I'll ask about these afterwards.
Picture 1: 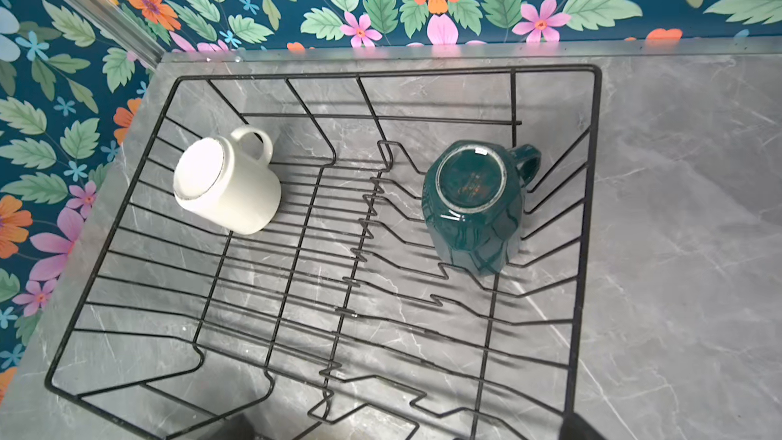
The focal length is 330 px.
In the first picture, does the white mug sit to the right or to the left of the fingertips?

left

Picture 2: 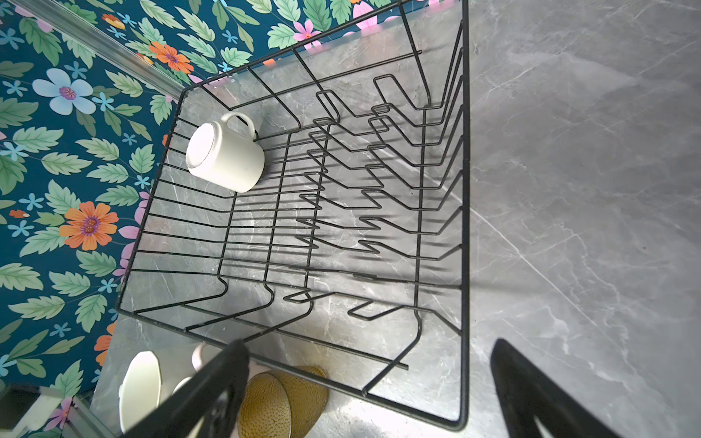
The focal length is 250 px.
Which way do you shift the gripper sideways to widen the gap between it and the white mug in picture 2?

right

